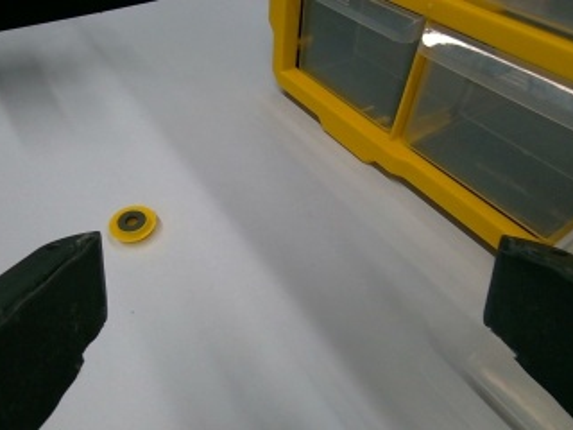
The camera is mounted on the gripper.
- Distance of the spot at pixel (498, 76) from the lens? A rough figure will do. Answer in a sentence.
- Relative to the camera, the spot at pixel (498, 76) sits at a depth of 0.20 metres.
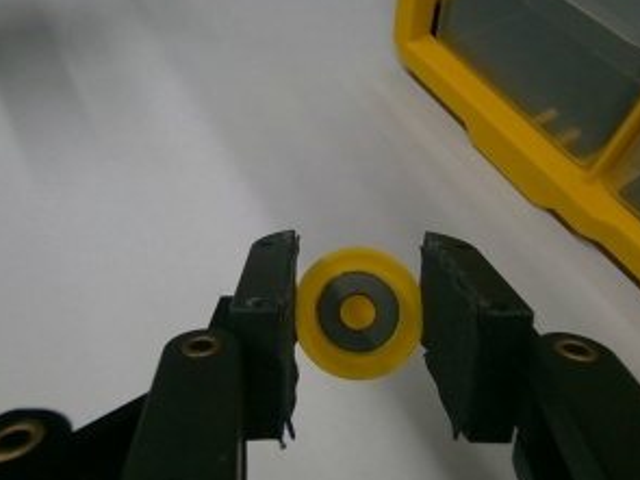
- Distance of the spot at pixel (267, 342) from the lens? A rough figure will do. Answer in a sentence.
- Relative to the camera, the spot at pixel (267, 342) sits at a depth of 0.07 metres.
